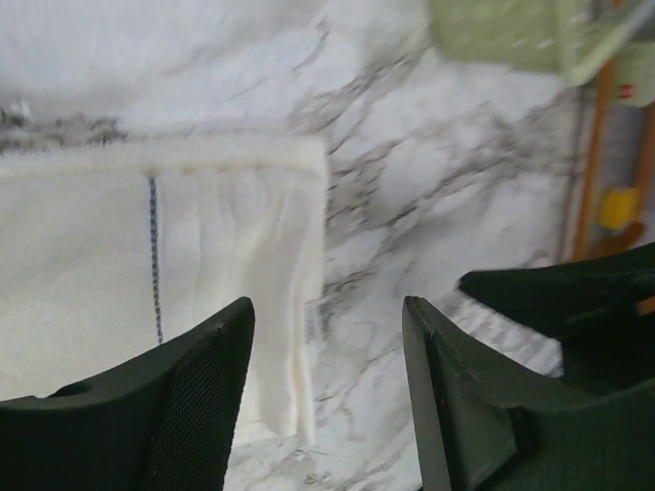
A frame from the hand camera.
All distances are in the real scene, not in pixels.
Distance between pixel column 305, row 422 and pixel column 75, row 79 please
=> 23.1 cm
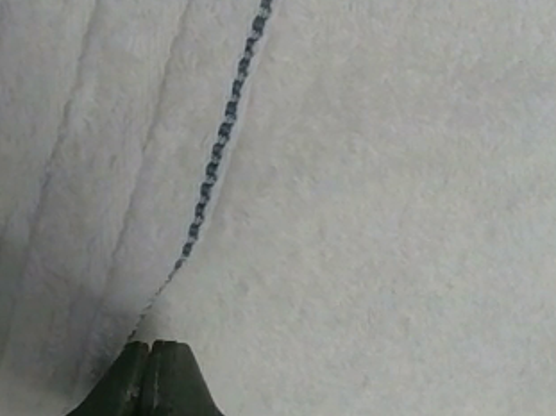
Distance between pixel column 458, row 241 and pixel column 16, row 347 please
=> 10.2 cm
